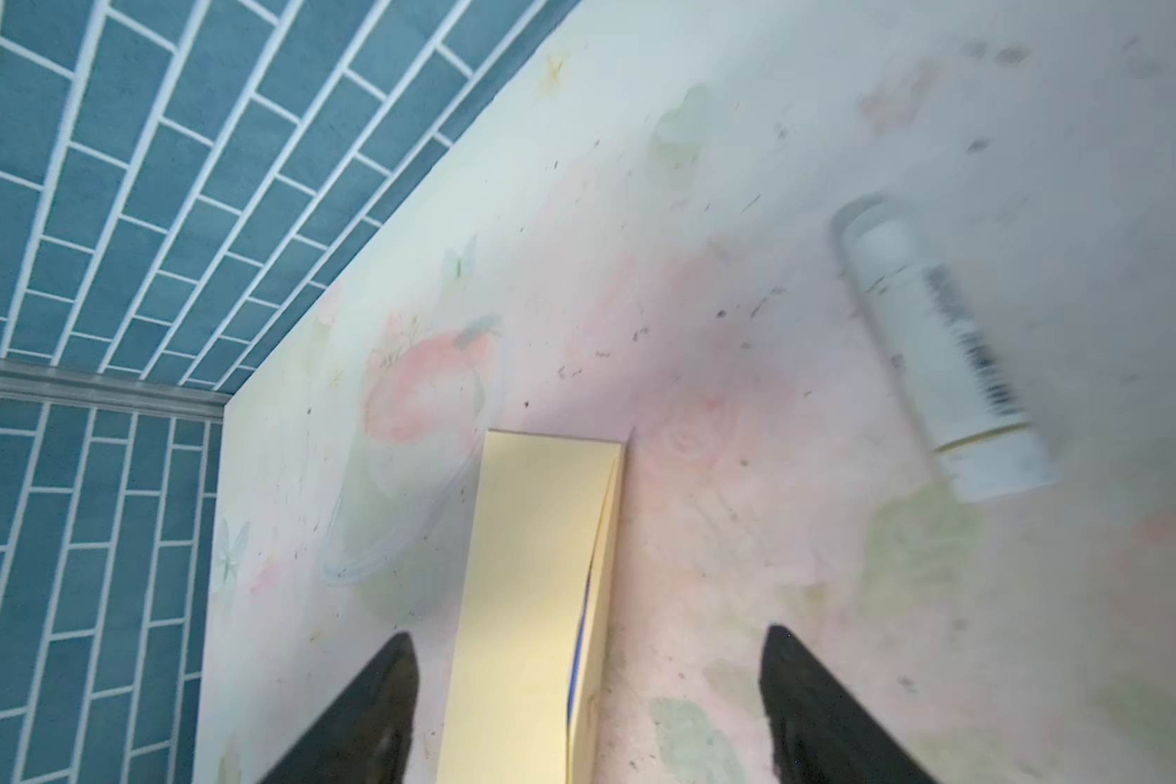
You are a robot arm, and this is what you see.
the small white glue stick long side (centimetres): 11.8
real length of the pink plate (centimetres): No pink plate in view
